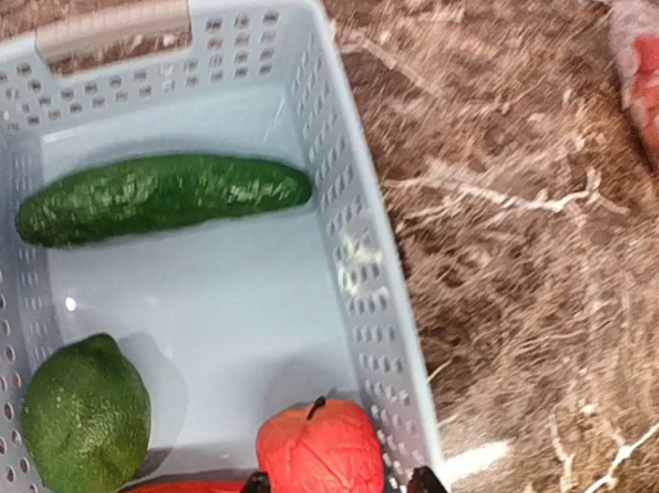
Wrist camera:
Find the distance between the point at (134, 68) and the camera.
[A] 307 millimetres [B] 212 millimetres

[B] 212 millimetres

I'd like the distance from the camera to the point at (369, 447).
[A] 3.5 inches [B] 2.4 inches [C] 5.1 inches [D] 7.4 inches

[D] 7.4 inches

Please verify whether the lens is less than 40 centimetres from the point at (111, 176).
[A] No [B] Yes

[B] Yes

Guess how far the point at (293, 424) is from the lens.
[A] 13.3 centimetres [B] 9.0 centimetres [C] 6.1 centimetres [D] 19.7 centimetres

[D] 19.7 centimetres

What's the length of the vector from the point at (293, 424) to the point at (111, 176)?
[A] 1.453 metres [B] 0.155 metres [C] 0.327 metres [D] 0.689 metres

[B] 0.155 metres

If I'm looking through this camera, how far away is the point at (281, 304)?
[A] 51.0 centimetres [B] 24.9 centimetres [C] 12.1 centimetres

[B] 24.9 centimetres

